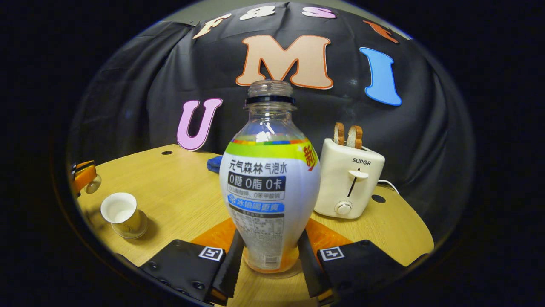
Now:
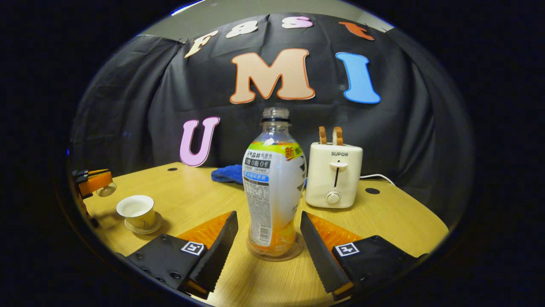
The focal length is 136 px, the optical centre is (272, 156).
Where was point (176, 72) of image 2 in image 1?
[182, 52]
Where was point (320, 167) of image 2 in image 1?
[336, 173]
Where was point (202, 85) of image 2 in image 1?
[207, 65]
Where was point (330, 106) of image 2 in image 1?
[347, 101]
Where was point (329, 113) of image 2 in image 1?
[346, 108]
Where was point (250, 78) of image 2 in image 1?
[261, 60]
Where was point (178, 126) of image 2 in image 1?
[177, 106]
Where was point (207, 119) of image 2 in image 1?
[208, 100]
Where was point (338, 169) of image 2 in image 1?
[356, 178]
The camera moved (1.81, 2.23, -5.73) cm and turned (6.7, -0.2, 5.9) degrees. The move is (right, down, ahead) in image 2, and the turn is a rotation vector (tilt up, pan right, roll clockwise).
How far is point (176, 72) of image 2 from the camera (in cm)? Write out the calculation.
Same point in image 1: (182, 52)
Lens distortion: too large to triangulate
Depth ≈ 68.8 cm
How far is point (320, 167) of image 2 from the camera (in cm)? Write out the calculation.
Same point in image 1: (336, 173)
Lens distortion: too large to triangulate
Depth ≈ 26.6 cm
